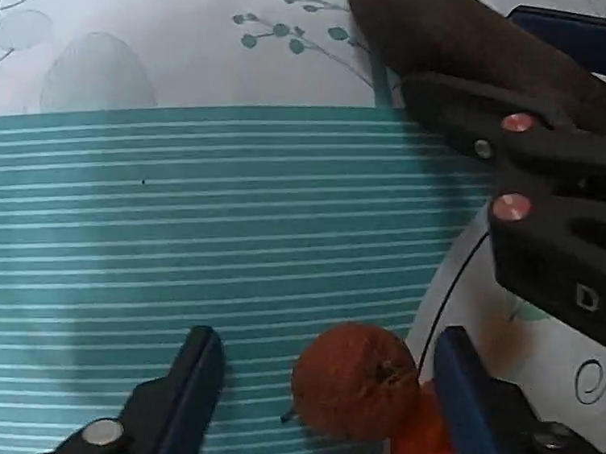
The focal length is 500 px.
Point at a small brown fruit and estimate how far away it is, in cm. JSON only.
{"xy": [357, 374], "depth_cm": 10.5}
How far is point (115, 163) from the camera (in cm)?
12.7
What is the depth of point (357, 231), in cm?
14.0
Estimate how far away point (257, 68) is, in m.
0.141
